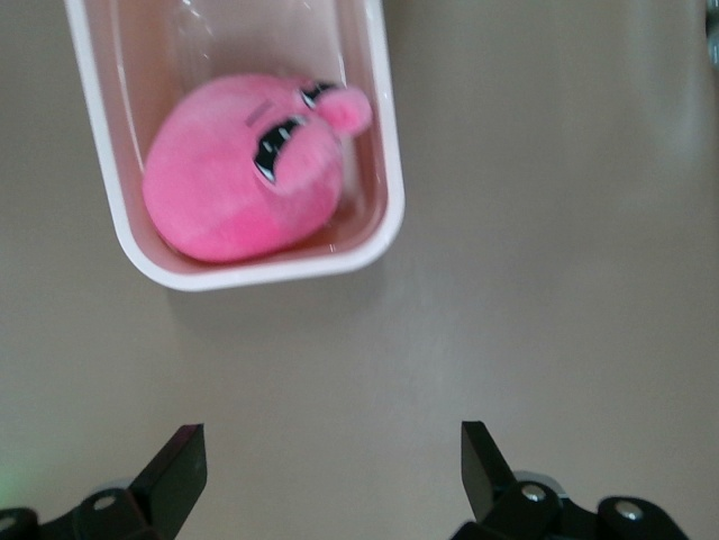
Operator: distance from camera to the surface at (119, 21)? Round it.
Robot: 37 centimetres.
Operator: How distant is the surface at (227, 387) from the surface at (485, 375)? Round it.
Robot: 31 centimetres.
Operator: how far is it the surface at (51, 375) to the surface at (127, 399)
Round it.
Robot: 9 centimetres.
